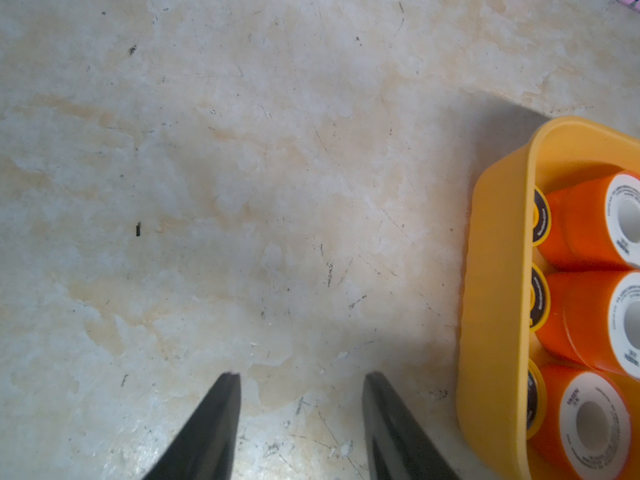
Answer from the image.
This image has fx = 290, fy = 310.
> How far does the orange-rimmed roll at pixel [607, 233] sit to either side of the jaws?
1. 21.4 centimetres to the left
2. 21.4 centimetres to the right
2
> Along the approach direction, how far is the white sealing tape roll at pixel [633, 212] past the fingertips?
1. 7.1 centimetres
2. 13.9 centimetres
2
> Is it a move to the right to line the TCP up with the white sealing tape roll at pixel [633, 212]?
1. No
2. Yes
2
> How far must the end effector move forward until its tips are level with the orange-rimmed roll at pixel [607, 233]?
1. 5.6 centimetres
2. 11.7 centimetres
2
